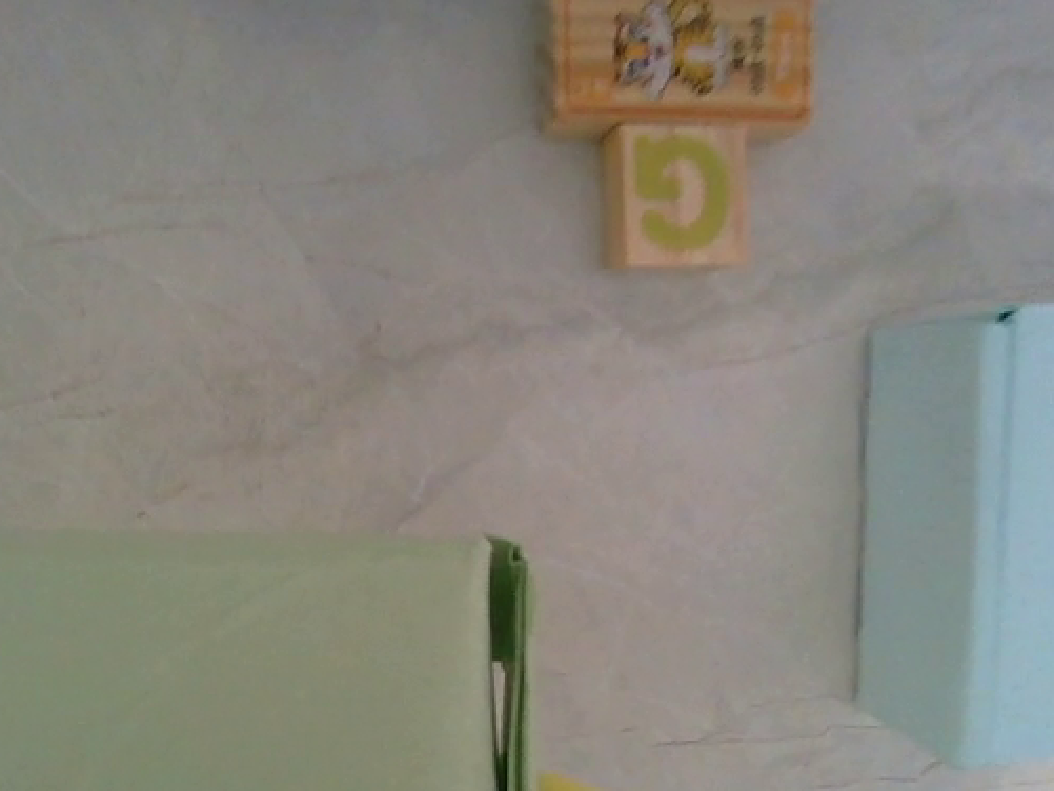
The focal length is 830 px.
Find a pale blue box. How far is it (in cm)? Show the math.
Location: (1017, 526)
Endpoints: (1009, 308), (1009, 760)
Size in the image = 760 - 308 = 452 px
Physical size ≈ 10.1 cm
Depth = focal length × physical size / size in the image = 830 × 10.1 / 452 = 18.5 cm
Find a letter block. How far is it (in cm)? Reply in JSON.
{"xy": [678, 196], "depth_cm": 18.2}
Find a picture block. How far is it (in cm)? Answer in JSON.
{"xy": [682, 55], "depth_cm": 17.7}
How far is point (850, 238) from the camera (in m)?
0.206
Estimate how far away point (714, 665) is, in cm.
21.5
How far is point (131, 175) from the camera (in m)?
0.174
